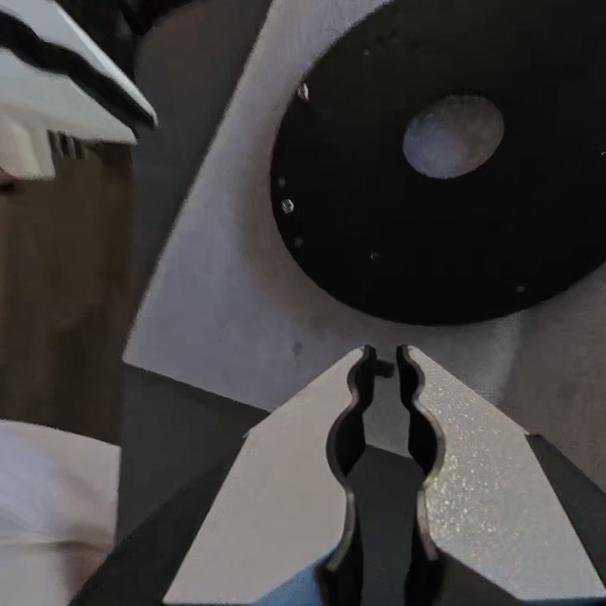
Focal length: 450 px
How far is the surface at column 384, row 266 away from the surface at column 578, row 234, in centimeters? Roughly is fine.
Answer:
About 7 centimeters.
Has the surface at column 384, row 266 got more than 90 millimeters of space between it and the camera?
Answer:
Yes.
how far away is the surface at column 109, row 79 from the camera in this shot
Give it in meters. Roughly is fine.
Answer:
0.24 meters or so.
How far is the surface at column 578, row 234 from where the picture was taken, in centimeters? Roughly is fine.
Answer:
Roughly 15 centimeters.
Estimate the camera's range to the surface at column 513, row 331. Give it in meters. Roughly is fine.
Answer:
Its depth is about 0.15 meters.
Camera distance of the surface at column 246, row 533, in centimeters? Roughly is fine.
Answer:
7 centimeters from the camera.
